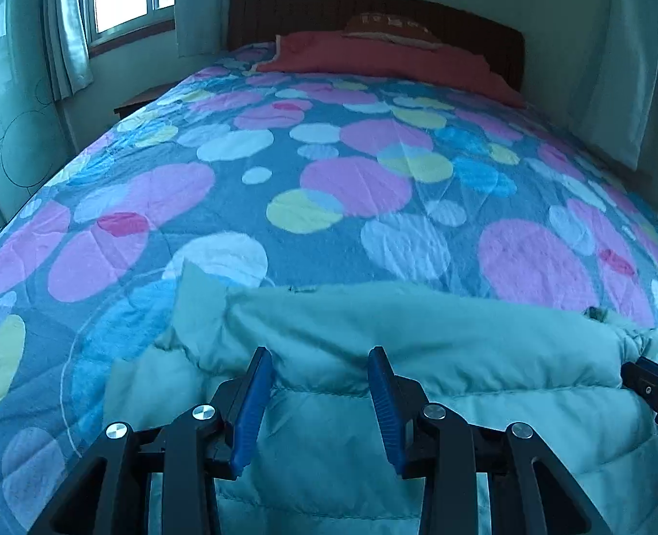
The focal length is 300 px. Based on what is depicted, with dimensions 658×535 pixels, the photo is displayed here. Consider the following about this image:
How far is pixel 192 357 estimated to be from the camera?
0.443ft

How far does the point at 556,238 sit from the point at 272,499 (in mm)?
362

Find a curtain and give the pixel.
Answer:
(68, 38)

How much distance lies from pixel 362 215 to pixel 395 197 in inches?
1.97

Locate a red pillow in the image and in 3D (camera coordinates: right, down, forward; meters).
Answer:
(368, 57), at (0.140, -0.717, 0.832)

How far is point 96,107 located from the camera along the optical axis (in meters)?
1.281

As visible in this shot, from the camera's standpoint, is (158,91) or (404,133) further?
(158,91)

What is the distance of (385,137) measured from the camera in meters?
0.409

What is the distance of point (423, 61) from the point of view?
2.724ft

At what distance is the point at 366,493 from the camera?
3.89 inches

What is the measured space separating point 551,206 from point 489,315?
0.299m

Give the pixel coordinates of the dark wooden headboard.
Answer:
(465,23)

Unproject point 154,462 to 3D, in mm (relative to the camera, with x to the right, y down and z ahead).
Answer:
(-47, 52, 57)

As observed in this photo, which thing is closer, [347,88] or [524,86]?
[347,88]

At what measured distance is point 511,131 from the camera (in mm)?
548

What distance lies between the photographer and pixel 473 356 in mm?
130

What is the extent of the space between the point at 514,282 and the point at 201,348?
240 millimetres

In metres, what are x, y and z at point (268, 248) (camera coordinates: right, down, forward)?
(-0.047, -0.015, 0.231)

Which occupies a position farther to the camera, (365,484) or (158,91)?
(158,91)

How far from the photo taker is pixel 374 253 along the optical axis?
9.23 inches
